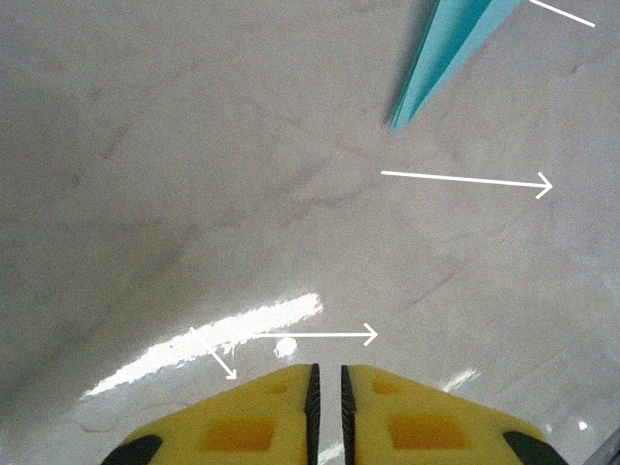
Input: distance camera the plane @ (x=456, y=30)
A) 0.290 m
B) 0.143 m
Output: B
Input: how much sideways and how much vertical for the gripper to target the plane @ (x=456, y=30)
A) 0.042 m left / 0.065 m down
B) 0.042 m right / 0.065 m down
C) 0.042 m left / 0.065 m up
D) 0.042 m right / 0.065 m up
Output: D
